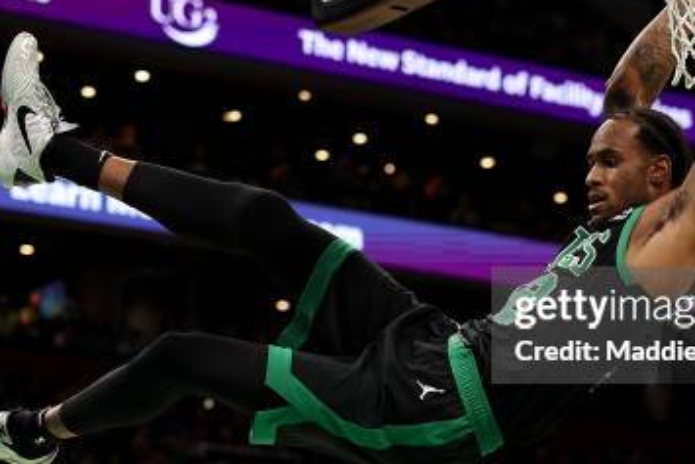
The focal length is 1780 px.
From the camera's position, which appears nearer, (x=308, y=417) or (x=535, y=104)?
(x=308, y=417)

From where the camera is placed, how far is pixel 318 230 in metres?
5.59

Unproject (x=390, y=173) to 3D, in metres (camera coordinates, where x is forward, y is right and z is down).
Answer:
(23.51, 0.57, -0.78)

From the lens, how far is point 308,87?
19.4m

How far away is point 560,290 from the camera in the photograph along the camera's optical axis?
221 inches

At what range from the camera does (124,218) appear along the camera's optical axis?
63.1 ft

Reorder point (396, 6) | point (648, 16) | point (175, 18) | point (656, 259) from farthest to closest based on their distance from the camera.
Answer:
1. point (648, 16)
2. point (175, 18)
3. point (396, 6)
4. point (656, 259)

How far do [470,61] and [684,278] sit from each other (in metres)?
14.7

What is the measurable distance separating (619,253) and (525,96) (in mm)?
14713

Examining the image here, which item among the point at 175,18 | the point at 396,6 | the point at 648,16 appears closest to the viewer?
the point at 396,6

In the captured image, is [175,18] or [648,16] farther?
[648,16]

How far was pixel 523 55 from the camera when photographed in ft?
67.0

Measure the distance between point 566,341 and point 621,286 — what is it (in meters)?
0.31

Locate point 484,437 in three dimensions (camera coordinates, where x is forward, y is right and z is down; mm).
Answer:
(5528, 424, 636)

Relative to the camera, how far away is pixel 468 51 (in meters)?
20.0

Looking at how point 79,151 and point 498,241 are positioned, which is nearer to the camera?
point 79,151

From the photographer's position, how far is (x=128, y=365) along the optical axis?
18.2ft

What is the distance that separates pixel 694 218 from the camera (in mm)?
5254

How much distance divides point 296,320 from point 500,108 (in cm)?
1445

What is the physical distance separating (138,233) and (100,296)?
427 centimetres

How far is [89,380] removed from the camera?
67.5ft

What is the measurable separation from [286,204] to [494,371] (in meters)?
0.83

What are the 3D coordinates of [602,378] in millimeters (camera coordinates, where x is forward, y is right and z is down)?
(5606, 801, 462)
